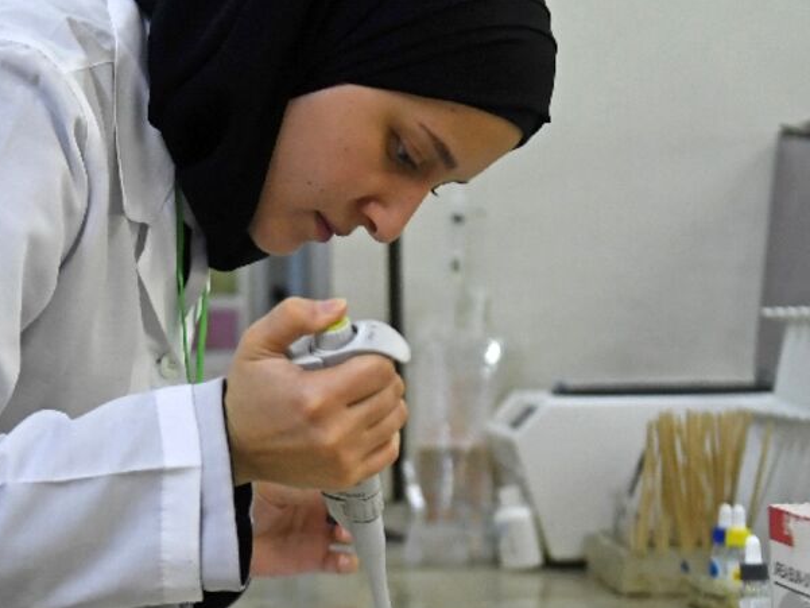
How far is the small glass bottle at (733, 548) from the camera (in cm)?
155.8
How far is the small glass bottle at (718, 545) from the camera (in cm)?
162.0
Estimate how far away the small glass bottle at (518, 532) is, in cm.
203.3
